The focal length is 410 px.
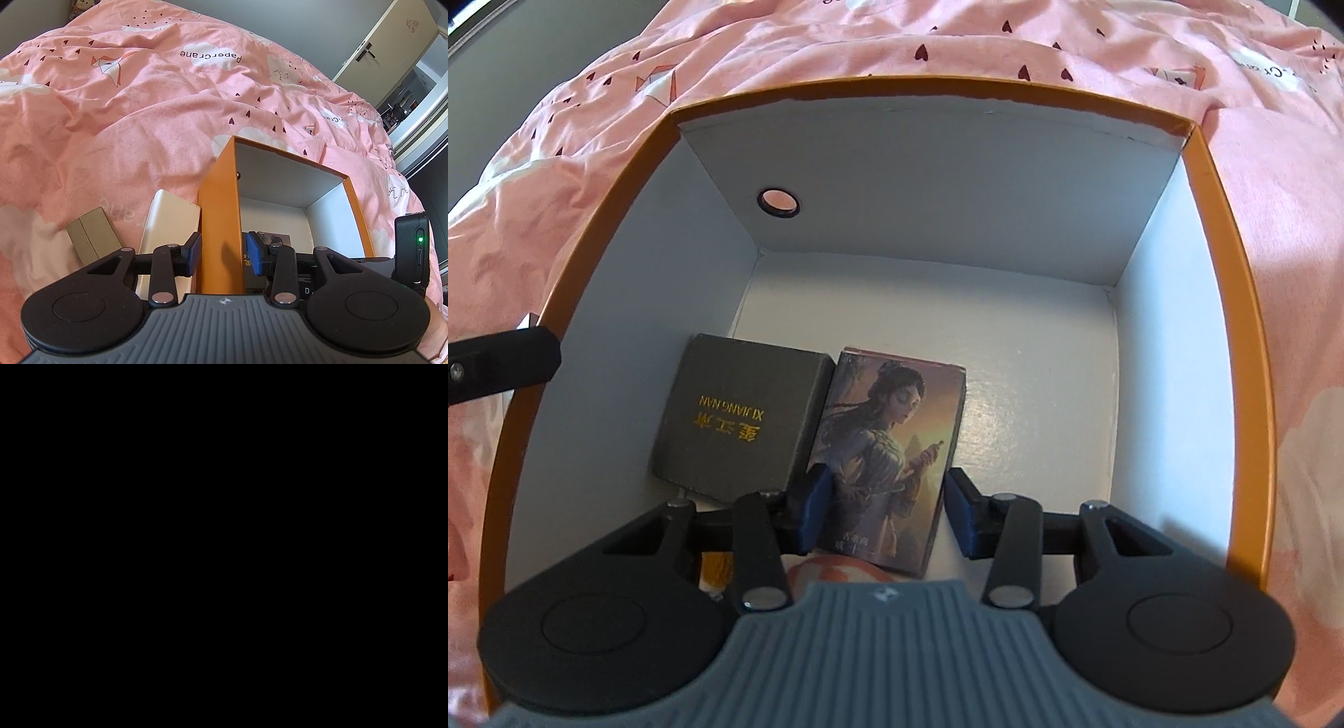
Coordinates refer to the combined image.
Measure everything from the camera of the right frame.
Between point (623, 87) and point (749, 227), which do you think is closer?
point (749, 227)

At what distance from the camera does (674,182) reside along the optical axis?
0.156m

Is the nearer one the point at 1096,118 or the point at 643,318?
the point at 1096,118

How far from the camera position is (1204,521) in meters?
0.085

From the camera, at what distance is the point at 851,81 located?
0.396 feet

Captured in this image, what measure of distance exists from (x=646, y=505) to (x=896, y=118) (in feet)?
0.662

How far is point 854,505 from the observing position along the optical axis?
16.4cm

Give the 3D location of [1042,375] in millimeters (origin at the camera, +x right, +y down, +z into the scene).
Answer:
(73, -1, 192)

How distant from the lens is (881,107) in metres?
0.131

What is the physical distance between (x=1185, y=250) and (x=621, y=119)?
464 millimetres

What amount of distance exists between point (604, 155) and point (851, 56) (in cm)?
23.4

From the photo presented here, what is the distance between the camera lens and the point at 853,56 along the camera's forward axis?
0.245 m

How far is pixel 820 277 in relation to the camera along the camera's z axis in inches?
9.05

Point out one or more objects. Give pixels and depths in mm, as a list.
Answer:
- woman [890,447]: 171 mm

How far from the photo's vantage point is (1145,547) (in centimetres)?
6.6

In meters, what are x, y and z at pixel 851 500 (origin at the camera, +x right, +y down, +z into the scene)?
(-0.015, 0.050, 0.165)

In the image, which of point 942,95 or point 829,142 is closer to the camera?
point 942,95

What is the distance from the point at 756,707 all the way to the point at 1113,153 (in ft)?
0.582
